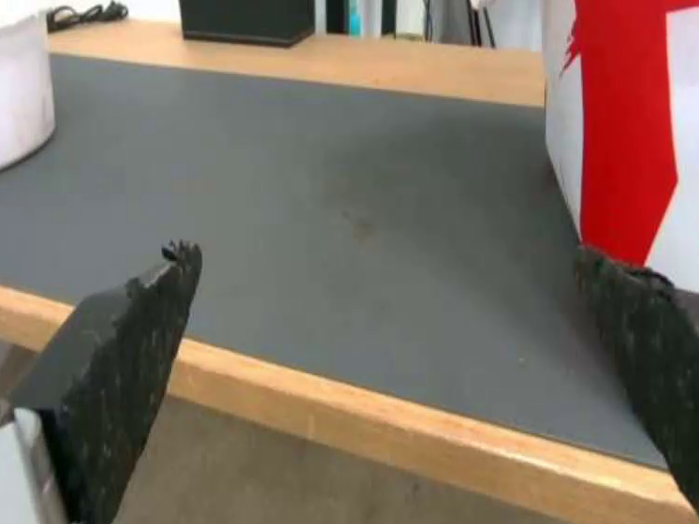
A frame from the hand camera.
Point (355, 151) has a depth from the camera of 16.5 inches.
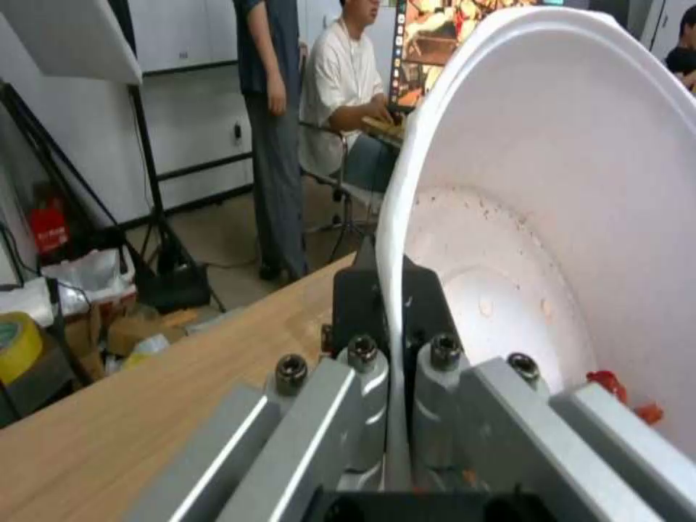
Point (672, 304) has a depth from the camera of 7.6 inches.
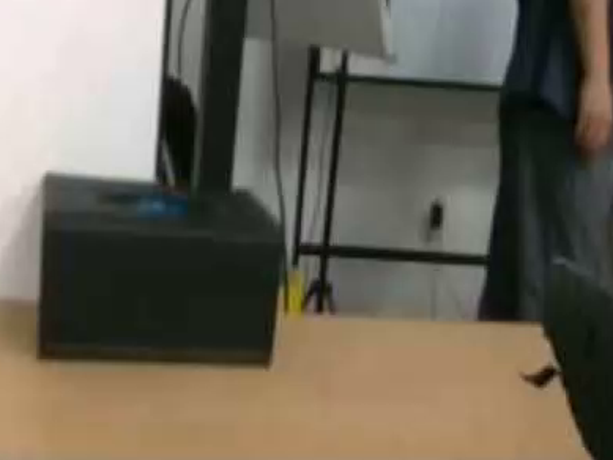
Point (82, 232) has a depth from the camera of 23.0 inches.
